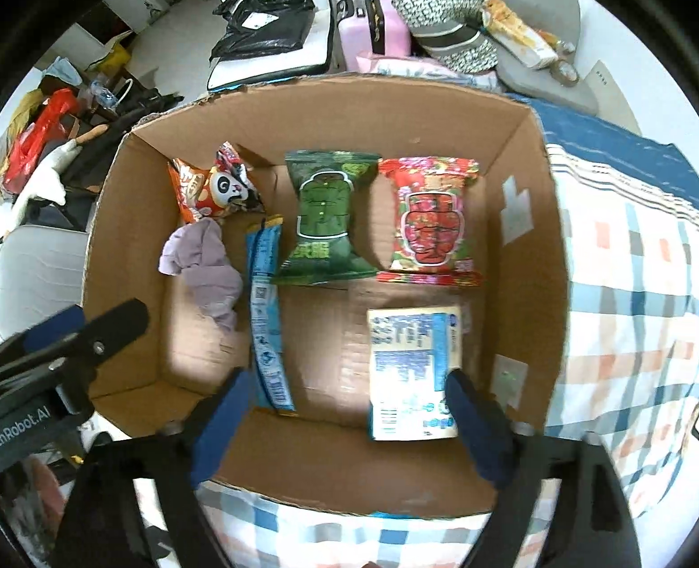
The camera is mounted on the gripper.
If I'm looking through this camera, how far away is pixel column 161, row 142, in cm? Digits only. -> 19.5
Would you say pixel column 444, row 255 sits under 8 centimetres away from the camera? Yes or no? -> No.
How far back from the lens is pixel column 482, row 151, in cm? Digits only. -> 19.1
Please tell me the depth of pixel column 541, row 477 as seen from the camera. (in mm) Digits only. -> 46
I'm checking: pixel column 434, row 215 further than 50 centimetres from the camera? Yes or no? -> No.
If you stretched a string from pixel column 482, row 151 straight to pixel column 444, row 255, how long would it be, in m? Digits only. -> 0.098
